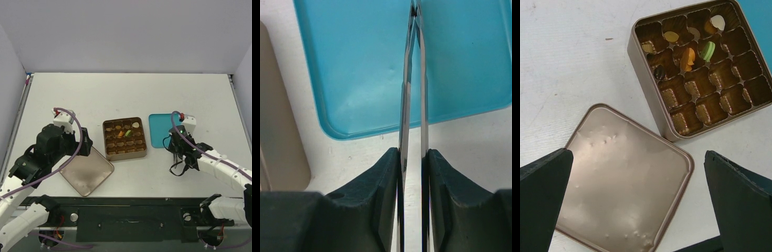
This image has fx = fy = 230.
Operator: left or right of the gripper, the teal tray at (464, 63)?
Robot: right
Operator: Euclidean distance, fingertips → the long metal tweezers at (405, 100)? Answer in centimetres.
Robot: 7.2
